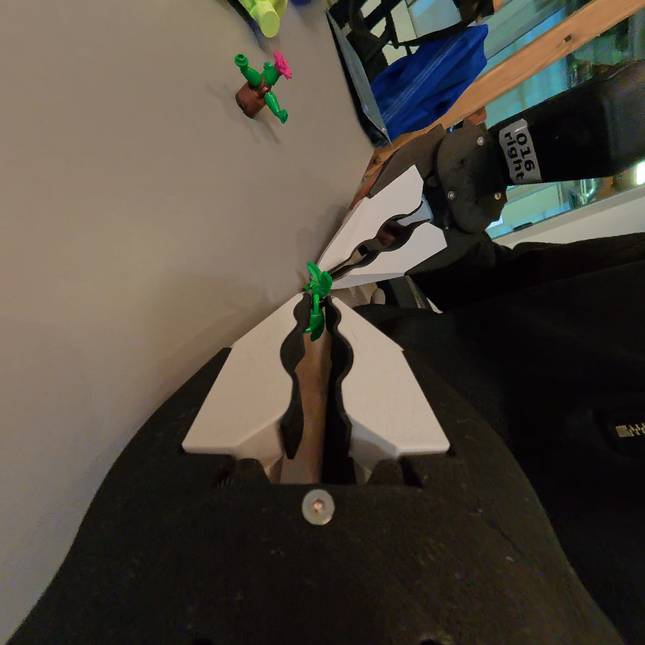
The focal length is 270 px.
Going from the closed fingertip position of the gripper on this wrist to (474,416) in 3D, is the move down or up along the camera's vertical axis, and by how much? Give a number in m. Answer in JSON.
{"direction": "down", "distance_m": 0.039}

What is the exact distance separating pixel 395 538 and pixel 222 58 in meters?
0.261

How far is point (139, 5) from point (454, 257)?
0.757 feet

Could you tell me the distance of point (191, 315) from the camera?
0.114 m

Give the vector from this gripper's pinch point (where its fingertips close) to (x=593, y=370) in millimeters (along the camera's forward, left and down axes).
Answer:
(24, -177, 46)

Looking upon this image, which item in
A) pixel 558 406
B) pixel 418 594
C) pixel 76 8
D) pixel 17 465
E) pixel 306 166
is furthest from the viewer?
pixel 306 166

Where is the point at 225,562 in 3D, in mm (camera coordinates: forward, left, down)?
(43, 16, 38)

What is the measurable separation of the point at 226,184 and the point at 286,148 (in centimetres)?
9.3

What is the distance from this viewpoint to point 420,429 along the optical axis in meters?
0.068

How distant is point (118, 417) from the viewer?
0.281 feet

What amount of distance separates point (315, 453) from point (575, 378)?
0.177m

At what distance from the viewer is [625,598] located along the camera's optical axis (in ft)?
0.390

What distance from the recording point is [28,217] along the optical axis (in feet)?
0.263

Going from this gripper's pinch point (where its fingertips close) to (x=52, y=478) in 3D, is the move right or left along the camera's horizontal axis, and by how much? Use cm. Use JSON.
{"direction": "left", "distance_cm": 7.1}

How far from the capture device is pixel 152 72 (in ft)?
0.425

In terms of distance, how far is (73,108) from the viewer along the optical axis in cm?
9.8

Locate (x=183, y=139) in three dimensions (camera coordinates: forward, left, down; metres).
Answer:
(0.135, 0.069, -0.091)

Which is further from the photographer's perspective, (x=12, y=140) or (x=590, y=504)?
(x=590, y=504)

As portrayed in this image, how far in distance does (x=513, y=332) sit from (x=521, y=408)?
7.3cm

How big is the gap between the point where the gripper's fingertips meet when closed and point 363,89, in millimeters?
464

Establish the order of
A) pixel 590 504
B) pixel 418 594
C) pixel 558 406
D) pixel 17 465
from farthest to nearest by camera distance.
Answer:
pixel 558 406 > pixel 590 504 > pixel 17 465 > pixel 418 594

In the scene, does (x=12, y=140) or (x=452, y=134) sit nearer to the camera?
(x=12, y=140)

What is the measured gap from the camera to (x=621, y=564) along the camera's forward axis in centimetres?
12.5

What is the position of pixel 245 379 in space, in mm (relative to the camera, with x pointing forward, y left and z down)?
(82, 23, 17)

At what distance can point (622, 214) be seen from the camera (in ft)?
7.209
